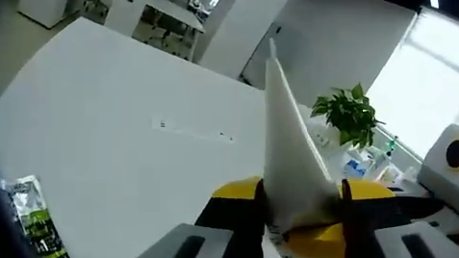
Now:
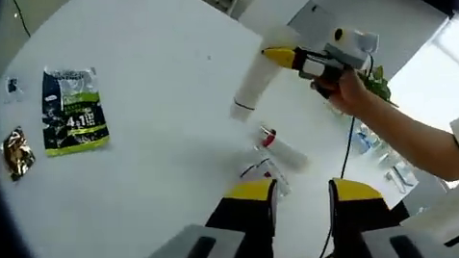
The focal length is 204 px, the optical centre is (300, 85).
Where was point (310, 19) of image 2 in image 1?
[275, 42]
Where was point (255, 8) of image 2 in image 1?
[218, 42]
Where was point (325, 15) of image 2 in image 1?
[291, 34]
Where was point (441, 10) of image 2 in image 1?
[407, 7]
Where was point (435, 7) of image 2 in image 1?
[401, 5]
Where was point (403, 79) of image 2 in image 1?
[382, 87]
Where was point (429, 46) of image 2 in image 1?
[402, 47]
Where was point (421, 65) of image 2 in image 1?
[398, 68]
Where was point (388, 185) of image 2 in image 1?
hidden
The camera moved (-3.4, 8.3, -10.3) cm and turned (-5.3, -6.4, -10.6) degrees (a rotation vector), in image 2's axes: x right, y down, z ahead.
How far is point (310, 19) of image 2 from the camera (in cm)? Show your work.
In image 1: (275, 42)
Lens distortion: small
Without the rotation = (275, 42) rotated by (5.3, 6.4, 10.6) degrees = (308, 20)
Parallax in x = 308 - 310 = -2 px, too small to triangulate
Estimated depth: about 364.6 cm
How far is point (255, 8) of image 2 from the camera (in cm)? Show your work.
In image 1: (218, 42)
Lens distortion: too large to triangulate
Estimated depth: about 265.5 cm
